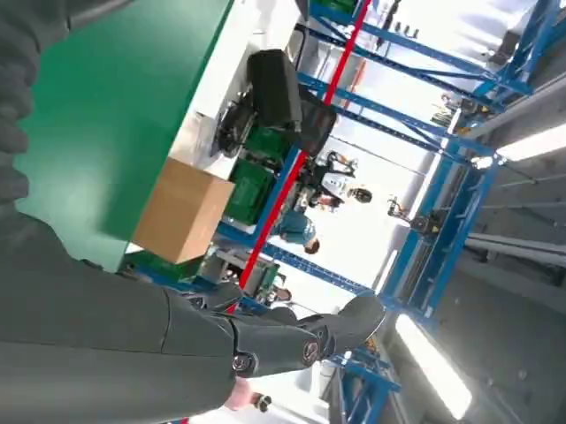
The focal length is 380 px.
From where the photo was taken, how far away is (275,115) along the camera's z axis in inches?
43.52

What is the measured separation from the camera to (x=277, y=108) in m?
1.100

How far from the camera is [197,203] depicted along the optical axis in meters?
0.844

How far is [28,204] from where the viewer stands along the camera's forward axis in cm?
52.2

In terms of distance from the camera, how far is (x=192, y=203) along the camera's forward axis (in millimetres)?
845
